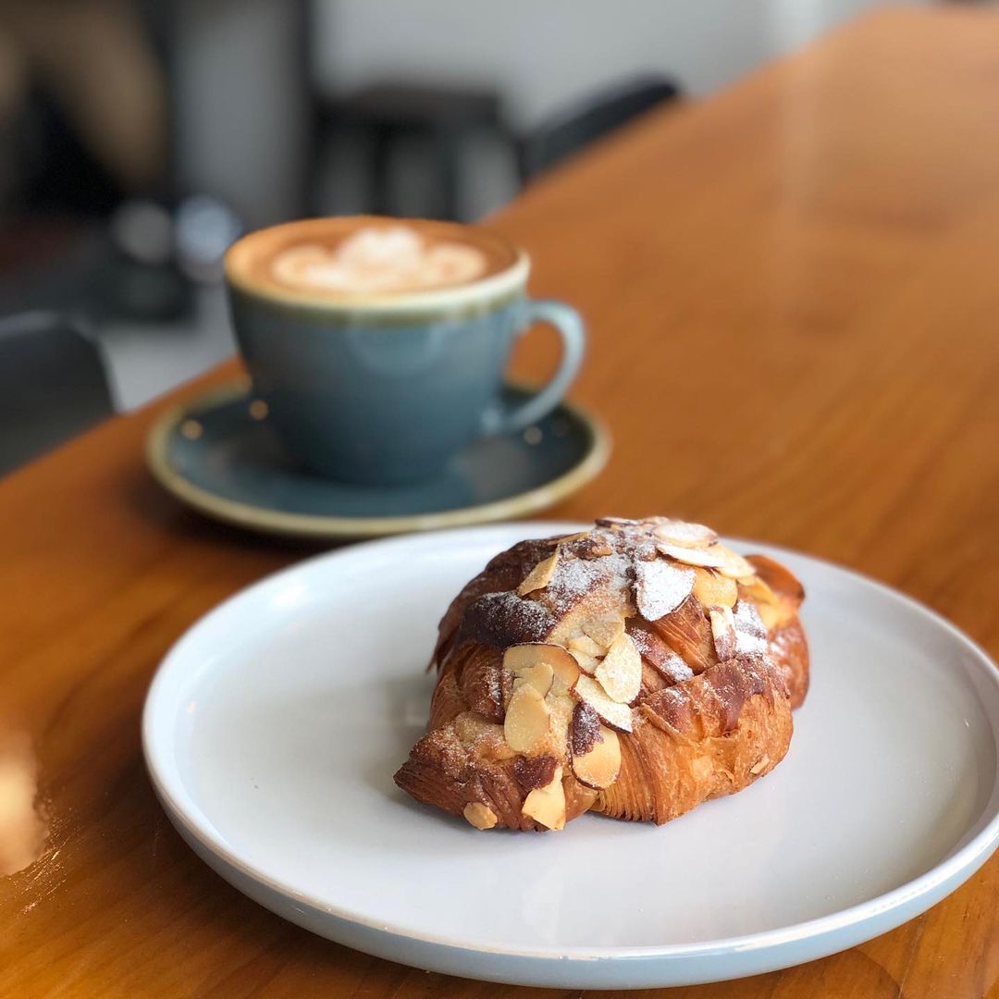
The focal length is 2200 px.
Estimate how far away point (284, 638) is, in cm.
64.7
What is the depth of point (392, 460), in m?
0.771
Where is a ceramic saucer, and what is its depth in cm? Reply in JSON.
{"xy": [314, 506], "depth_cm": 76.0}
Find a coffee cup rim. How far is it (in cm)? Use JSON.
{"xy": [398, 300], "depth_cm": 73.9}
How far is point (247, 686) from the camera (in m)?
0.625
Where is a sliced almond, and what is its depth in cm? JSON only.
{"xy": [621, 671], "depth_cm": 56.9}
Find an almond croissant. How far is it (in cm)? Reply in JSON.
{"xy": [611, 679], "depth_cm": 56.7}
